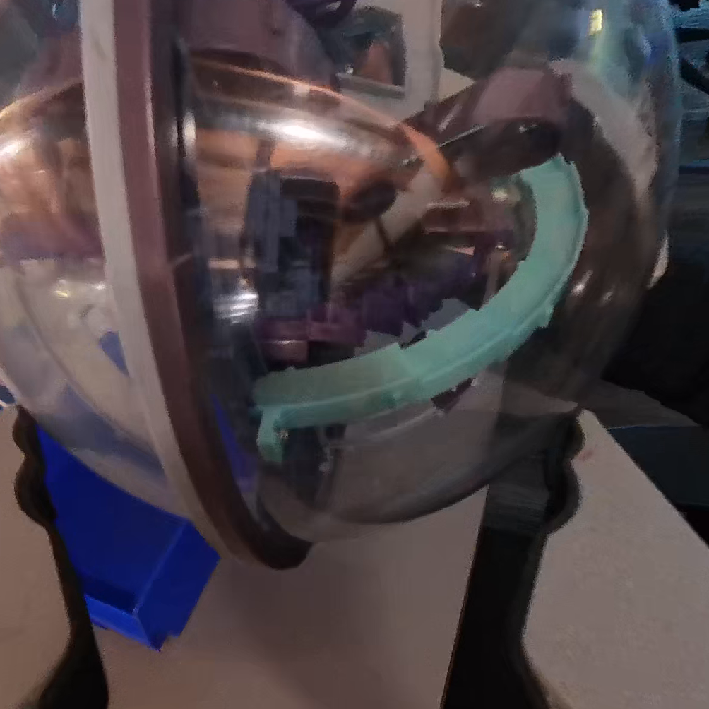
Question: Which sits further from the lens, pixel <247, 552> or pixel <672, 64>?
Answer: pixel <672, 64>

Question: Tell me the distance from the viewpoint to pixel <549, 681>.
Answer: 6.4 cm

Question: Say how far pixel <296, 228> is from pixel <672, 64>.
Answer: 7.9 cm

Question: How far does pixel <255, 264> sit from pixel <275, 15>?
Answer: 3.4 cm

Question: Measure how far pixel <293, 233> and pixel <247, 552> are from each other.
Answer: 5.3 cm

